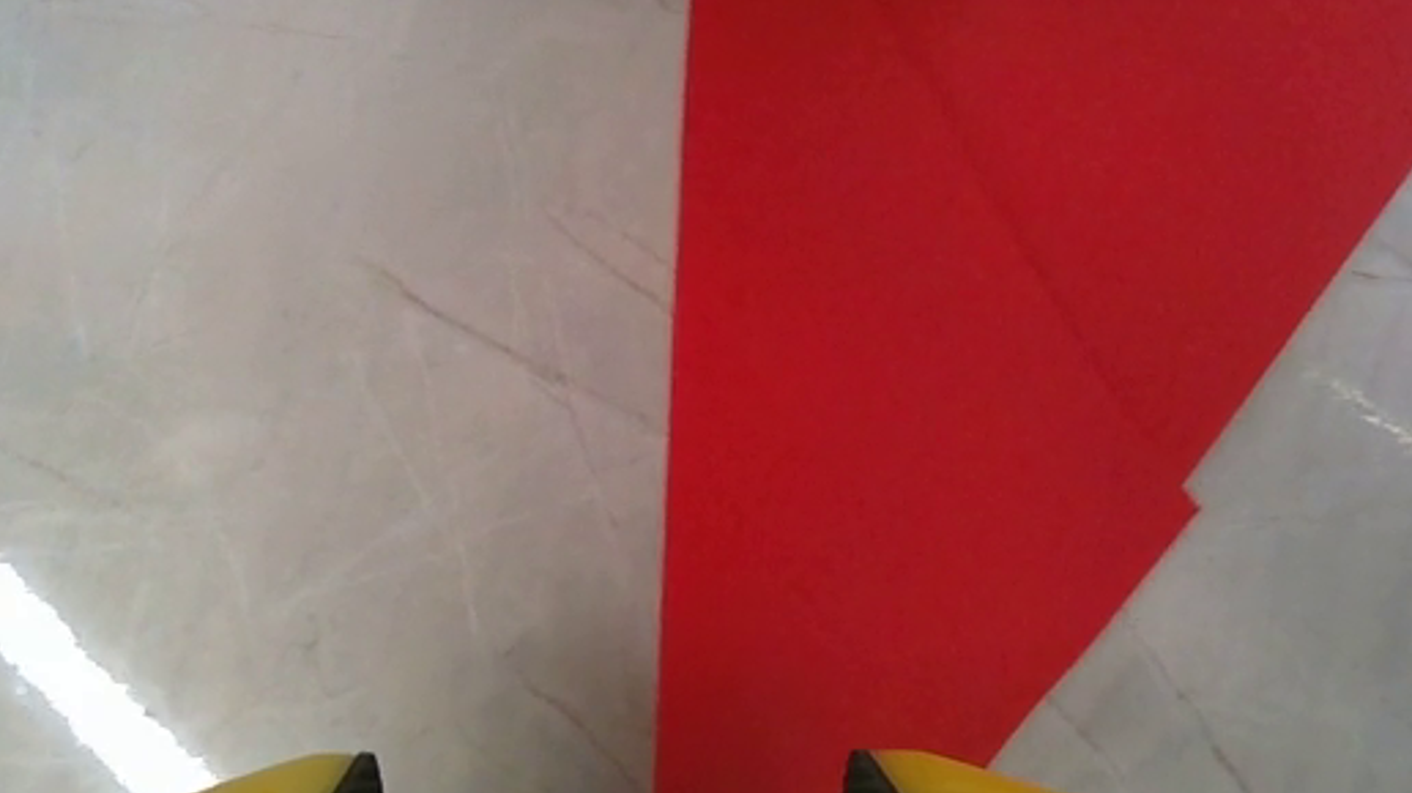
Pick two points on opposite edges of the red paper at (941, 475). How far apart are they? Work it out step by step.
True size ≈ 5.8 cm
Opposite edges: (670, 463), (1178, 487)
Size in the image = √((1178 - 670)² + (487 - 463)²) = 509 px
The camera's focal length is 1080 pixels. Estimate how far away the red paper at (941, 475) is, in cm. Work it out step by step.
Distance from the camera = focal length × true size / size in the image = 1080 × 5.8 / 509 = 12.3 cm
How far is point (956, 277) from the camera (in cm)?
12.5
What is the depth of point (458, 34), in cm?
13.9
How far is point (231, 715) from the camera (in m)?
0.124
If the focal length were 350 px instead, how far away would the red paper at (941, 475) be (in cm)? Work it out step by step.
Distance from the camera = focal length × true size / size in the image = 350 × 5.8 / 509 = 4.0 cm
